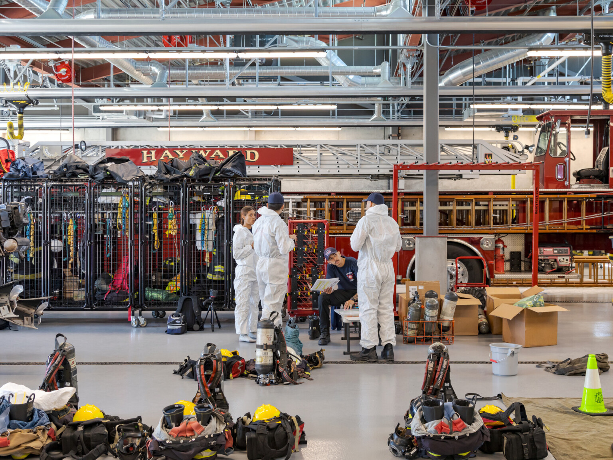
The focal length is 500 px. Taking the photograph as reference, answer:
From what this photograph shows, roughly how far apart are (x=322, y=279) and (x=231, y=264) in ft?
6.04

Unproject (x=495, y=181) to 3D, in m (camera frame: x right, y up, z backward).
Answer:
(7.56, 1.94, -20.08)

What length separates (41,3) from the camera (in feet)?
29.0

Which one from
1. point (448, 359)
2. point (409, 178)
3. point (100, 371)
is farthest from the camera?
point (409, 178)

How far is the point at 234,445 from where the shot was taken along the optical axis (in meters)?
3.67

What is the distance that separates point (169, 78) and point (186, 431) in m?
11.0

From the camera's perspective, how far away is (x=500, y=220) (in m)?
11.4

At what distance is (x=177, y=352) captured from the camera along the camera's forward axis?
659cm

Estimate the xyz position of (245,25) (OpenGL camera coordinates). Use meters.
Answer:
(-0.93, 3.11, -7.62)

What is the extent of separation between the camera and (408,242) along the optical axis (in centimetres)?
1129

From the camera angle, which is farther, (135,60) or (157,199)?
(135,60)

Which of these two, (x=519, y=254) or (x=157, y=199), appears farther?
(x=519, y=254)

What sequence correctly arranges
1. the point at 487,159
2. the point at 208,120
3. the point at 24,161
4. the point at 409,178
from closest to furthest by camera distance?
the point at 24,161 < the point at 487,159 < the point at 409,178 < the point at 208,120

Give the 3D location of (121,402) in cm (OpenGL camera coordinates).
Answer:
(-171, -159, -463)

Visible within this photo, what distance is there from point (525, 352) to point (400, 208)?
554 cm

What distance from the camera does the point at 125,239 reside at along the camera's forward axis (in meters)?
8.66

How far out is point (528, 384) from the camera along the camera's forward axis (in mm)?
5176

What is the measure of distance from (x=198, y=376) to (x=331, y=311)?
4397 millimetres

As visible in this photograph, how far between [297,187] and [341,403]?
11537 millimetres

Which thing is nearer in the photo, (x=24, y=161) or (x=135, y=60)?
(x=24, y=161)

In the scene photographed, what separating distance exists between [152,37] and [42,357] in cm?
1028

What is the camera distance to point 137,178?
27.0ft

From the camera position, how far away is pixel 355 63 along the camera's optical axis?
1872 centimetres
